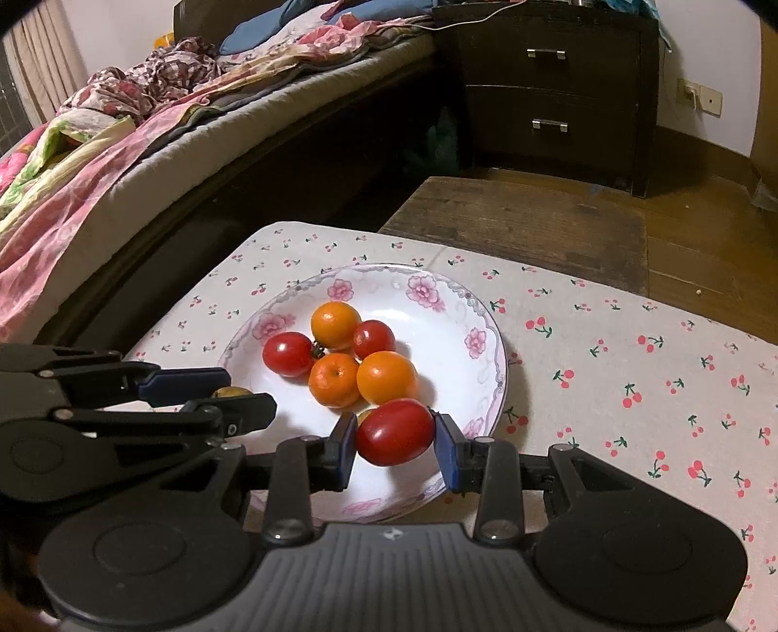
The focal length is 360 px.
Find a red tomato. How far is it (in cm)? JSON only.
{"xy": [398, 430], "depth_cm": 13.5}
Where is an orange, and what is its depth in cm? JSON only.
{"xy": [384, 376], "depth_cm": 19.8}
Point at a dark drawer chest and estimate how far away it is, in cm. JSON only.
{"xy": [560, 84], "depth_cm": 64.1}
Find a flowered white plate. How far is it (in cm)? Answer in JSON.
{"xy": [450, 336], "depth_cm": 23.1}
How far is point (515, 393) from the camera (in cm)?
21.1
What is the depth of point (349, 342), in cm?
23.7
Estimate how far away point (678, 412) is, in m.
0.169
